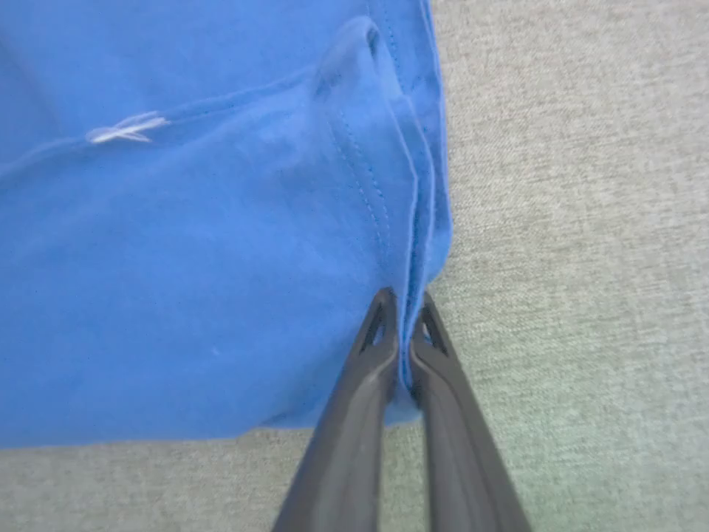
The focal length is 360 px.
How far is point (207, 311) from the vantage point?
0.371 ft

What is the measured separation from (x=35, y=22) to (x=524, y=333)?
7.94 inches

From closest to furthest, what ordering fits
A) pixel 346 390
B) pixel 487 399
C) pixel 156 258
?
pixel 346 390 → pixel 487 399 → pixel 156 258

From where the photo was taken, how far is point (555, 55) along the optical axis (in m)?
0.106

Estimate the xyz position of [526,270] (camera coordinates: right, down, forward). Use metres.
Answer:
(0.048, 0.001, 0.098)

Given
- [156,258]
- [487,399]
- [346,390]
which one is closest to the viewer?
[346,390]

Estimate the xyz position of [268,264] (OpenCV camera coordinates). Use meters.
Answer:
(-0.025, 0.000, 0.110)

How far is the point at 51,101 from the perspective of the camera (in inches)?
5.16

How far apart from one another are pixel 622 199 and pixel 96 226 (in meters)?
0.159

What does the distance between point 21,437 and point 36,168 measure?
0.290 feet

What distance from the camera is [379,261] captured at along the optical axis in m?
0.104

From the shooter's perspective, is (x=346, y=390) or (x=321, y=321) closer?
(x=346, y=390)

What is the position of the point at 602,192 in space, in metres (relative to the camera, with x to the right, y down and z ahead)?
(0.070, -0.021, 0.097)

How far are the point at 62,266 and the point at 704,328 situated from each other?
19.2 centimetres

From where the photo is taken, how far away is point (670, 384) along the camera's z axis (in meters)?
0.088

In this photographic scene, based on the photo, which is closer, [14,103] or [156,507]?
[156,507]

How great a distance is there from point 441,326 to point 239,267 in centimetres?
6.2

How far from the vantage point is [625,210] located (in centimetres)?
9.5

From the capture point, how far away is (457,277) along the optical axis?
101 millimetres

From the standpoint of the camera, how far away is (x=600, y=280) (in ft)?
0.308

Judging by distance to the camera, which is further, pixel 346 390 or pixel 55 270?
pixel 55 270

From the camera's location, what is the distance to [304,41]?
0.119 m

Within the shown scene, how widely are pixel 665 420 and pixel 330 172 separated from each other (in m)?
0.114
